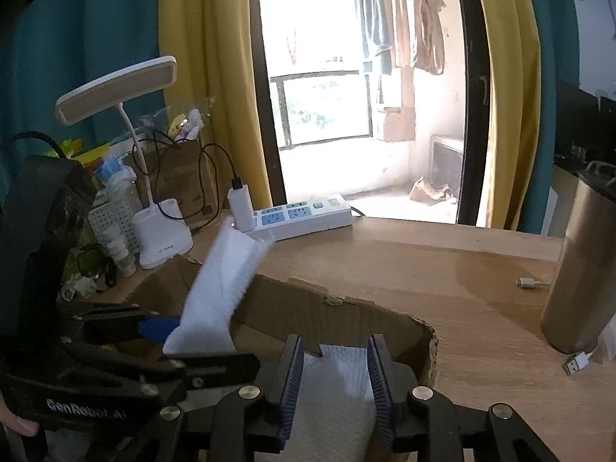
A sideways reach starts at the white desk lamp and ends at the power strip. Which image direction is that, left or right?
right

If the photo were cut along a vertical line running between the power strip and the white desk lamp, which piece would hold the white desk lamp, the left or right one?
left

